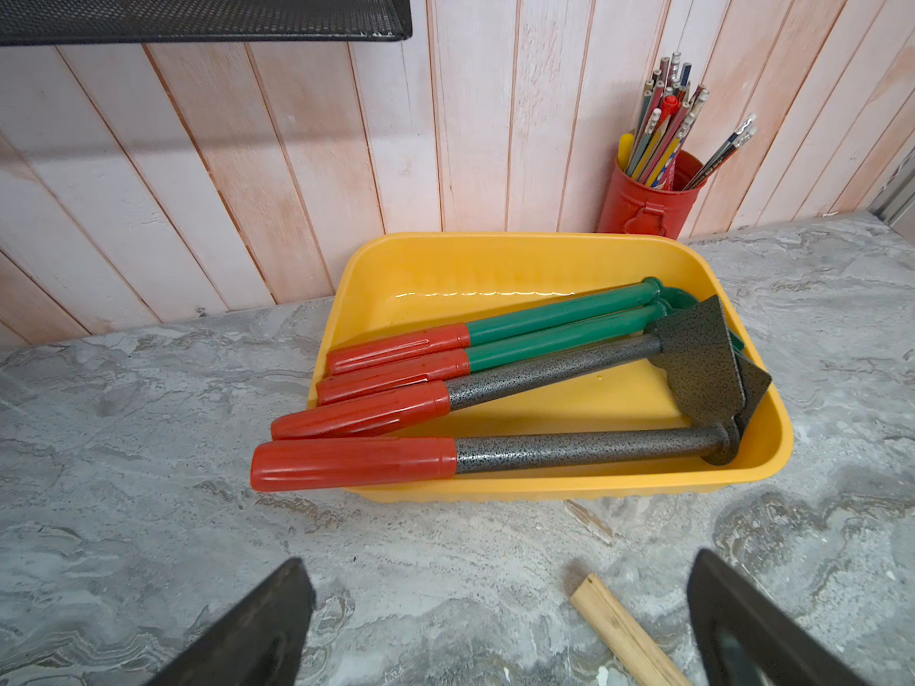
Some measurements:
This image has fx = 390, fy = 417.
[request] Want the wooden handle near 648,663 farther from the image centre? Push it from which side, right or left?
[reply] Left
[request] Moving sideways at a steady speed, the wooden handle near 648,663 would exit the picture slowest by heading which way, right or left?
[reply] Left
